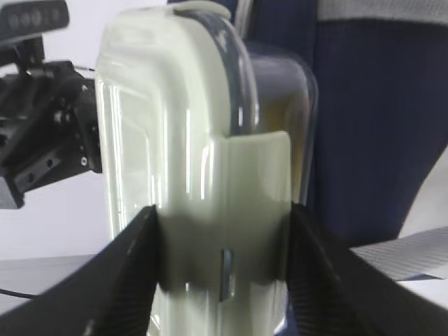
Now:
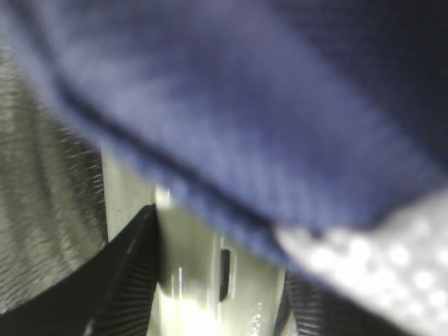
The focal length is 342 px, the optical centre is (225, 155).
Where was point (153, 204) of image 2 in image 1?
on the gripper
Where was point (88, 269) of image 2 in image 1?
on the gripper
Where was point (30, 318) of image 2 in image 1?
on the gripper
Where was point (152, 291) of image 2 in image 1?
on the gripper
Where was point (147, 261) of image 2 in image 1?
on the gripper
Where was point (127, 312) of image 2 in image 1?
on the gripper
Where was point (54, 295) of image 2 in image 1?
on the gripper
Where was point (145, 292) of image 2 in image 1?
on the gripper
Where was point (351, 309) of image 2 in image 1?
on the gripper
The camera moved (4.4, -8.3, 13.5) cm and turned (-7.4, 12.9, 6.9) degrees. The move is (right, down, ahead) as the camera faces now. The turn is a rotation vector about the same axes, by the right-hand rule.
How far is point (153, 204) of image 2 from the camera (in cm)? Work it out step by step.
Match in image 1: it moves with the camera, so can't triangulate
Depth by eye ≈ 11.5 cm
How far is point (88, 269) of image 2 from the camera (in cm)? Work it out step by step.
Match in image 1: it moves with the camera, so can't triangulate
Depth by eye ≈ 7.9 cm
